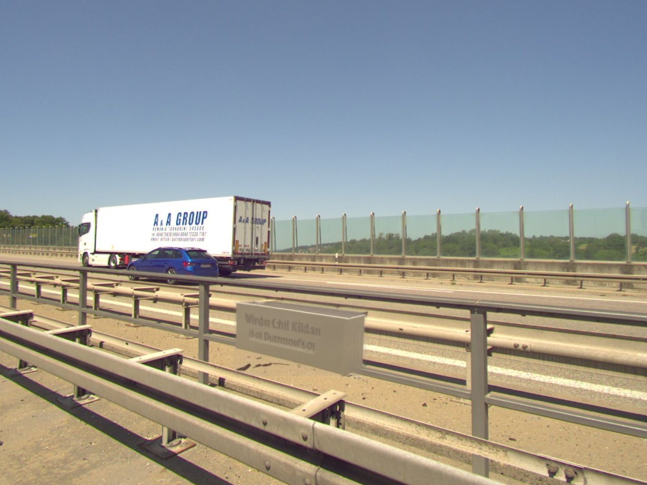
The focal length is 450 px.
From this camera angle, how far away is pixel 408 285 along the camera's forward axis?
21470mm

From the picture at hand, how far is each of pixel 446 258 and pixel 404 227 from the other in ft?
9.29

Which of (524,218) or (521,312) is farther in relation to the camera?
(524,218)

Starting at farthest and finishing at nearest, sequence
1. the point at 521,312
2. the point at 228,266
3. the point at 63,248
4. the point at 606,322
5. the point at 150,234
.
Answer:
the point at 63,248 > the point at 150,234 > the point at 228,266 > the point at 521,312 > the point at 606,322

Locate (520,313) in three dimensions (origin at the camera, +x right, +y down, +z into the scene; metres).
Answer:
(4.66, 1.64, 11.23)

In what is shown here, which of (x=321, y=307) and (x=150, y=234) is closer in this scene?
(x=321, y=307)

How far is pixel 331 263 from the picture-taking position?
28.2m

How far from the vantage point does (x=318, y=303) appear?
12.4m

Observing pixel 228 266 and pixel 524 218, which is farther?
pixel 524 218

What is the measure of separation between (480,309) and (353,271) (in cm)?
1543

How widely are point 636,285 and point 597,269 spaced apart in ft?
4.61

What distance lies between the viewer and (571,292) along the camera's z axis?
62.1 feet

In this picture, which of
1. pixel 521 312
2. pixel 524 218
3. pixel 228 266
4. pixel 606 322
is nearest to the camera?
pixel 606 322

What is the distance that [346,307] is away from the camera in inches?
451

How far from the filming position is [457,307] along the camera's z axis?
12.2m

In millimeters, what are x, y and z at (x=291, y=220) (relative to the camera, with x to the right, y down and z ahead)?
(-1528, -1039, 21406)

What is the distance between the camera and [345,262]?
90.4 ft

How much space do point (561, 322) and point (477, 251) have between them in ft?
45.2

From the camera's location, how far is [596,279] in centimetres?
1917

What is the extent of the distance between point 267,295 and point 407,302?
4.27 metres

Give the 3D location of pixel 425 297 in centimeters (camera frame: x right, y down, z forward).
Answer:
(327, 172, 1493)

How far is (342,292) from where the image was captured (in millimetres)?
16130

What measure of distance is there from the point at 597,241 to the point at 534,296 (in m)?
5.62
